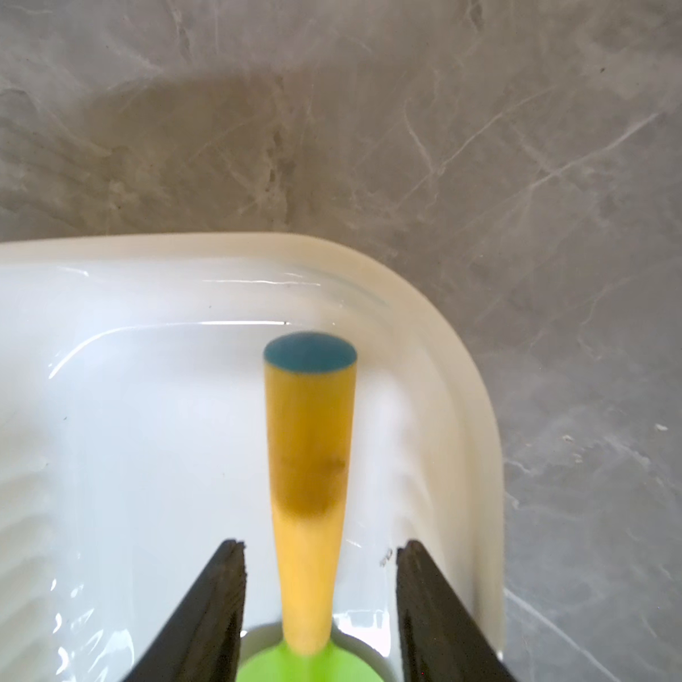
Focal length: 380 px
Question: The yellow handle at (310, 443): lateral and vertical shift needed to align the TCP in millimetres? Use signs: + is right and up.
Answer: (-1, +16)

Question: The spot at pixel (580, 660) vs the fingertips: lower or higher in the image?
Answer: lower

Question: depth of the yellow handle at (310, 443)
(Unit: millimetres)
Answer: 108

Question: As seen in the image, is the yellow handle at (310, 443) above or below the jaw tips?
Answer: above

